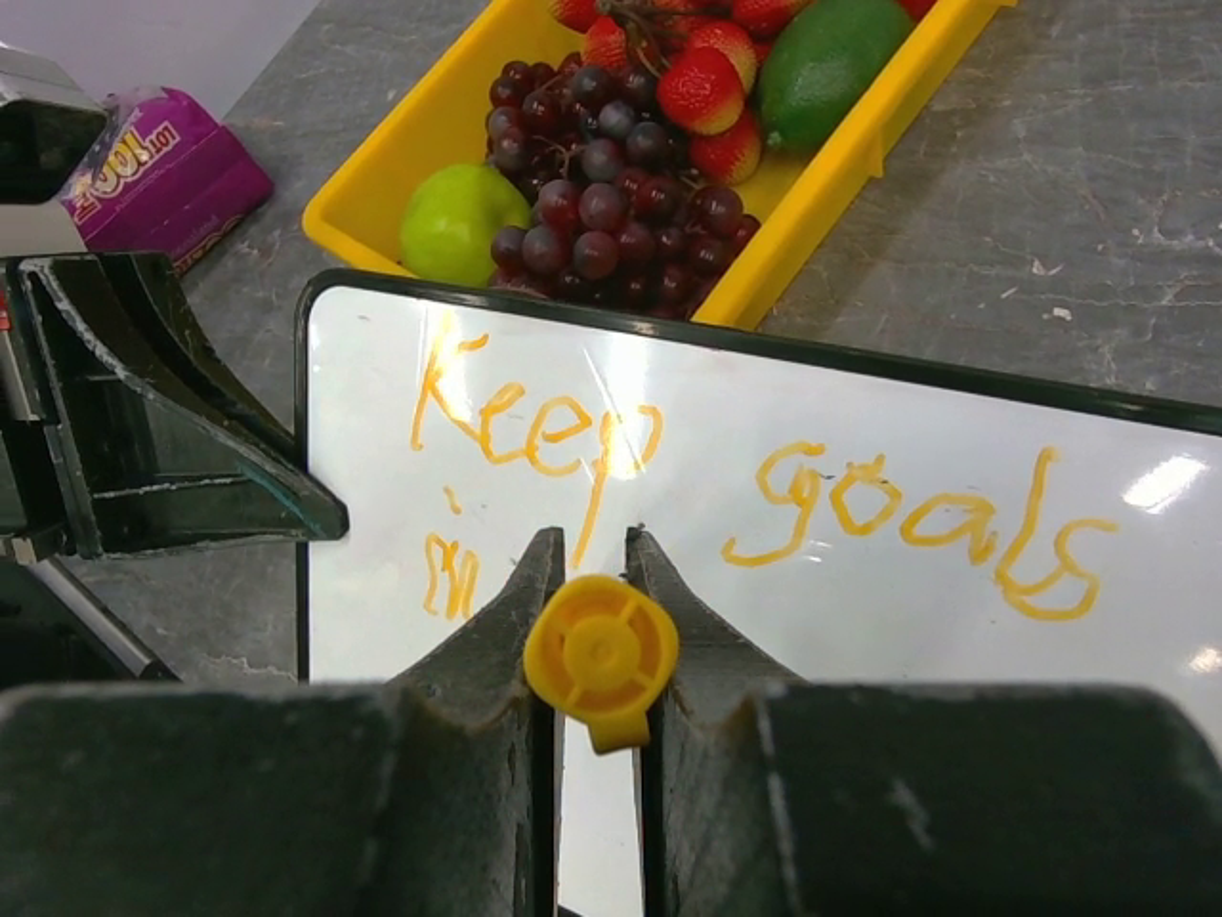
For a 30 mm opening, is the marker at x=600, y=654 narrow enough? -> Yep
